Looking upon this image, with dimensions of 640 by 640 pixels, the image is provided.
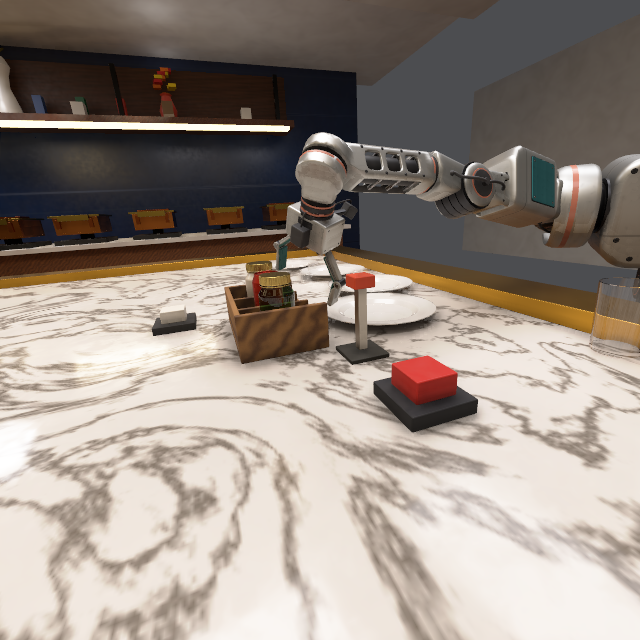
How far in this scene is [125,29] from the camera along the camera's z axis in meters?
4.07

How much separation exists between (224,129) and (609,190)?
16.852ft

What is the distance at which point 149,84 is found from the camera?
467.5 centimetres

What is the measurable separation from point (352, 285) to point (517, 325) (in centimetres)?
37.3

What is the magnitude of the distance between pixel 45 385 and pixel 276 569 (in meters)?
0.51

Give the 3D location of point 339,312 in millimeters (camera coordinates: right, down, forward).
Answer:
(45, -17, 750)

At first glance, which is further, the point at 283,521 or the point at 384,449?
the point at 384,449

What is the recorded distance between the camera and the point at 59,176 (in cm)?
480.6

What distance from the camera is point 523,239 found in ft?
22.71

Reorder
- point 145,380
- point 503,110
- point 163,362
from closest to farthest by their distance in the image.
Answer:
point 145,380, point 163,362, point 503,110

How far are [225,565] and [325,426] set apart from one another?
171 millimetres

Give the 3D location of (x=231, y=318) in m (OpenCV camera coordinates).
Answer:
(-0.174, -0.003, 0.639)

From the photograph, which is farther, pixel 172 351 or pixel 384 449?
pixel 172 351

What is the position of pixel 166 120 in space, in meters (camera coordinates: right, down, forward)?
(-2.133, -2.772, 4.516)

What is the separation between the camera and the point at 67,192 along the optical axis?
192.48 inches

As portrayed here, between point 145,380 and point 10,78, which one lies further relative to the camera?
point 10,78

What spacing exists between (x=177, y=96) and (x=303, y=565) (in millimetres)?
6138

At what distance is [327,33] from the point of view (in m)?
4.44

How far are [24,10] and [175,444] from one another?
18.810 ft

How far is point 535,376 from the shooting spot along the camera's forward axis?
0.46 m

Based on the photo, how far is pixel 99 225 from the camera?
12.440ft

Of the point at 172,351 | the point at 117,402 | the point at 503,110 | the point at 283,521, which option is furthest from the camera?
the point at 503,110

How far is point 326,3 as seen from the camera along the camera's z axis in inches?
149.74
